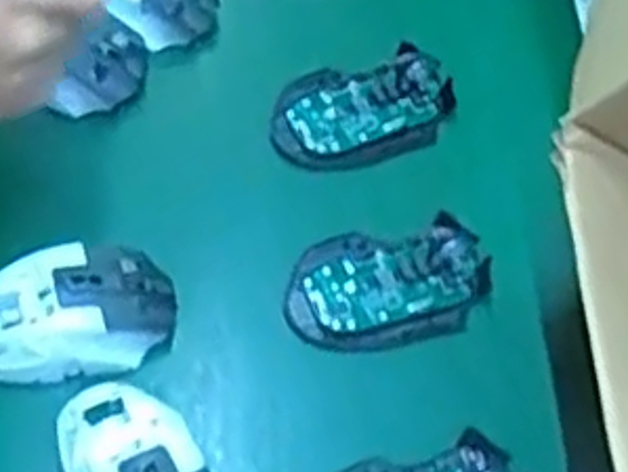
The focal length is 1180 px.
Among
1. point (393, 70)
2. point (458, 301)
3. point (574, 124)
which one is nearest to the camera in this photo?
point (574, 124)

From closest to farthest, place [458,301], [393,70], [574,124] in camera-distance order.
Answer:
[574,124] < [458,301] < [393,70]

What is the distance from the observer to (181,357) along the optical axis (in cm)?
66.5

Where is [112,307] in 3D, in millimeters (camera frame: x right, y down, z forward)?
(-105, 37, 611)

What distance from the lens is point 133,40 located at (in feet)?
2.43

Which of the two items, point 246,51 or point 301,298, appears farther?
point 246,51

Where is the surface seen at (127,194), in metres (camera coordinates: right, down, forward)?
(-0.111, -0.025, 0.708)

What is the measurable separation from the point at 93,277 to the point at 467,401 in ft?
0.70

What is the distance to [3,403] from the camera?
0.61 meters

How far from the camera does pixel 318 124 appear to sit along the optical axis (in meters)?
0.73

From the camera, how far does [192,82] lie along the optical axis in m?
0.76

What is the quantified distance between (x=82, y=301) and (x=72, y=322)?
0.53 inches

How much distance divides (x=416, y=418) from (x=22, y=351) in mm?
213

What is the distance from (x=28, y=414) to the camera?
612 millimetres

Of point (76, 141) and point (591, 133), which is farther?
point (76, 141)

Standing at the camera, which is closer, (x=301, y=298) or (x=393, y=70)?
(x=301, y=298)

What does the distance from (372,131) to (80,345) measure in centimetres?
23.4

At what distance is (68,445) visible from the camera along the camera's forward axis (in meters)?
0.58

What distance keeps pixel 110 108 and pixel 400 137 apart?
0.18m

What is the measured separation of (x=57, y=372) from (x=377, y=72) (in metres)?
0.28

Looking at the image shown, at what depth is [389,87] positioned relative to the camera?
741mm

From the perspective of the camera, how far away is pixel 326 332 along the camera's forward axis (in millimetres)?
647

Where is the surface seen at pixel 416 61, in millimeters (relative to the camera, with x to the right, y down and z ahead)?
(64, -107, 746)
